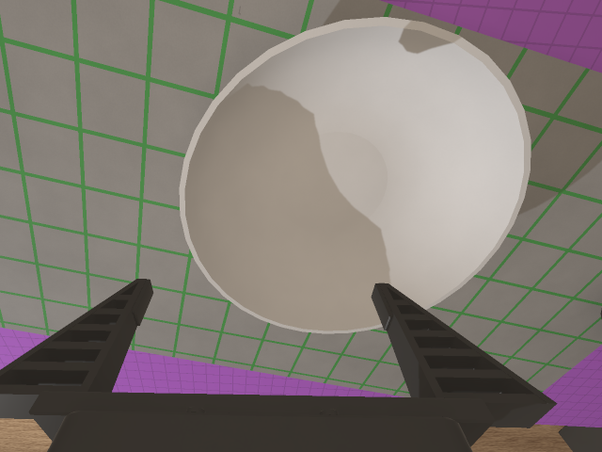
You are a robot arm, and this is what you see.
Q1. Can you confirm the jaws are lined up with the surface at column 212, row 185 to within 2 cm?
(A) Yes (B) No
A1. (B) No

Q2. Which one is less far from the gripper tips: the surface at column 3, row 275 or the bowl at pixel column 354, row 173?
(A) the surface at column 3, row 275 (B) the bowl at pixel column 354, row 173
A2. (B) the bowl at pixel column 354, row 173

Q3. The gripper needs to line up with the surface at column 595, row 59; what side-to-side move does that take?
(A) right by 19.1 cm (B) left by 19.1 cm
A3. (A) right by 19.1 cm

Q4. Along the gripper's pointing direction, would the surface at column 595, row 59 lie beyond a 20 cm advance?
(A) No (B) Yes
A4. (A) No

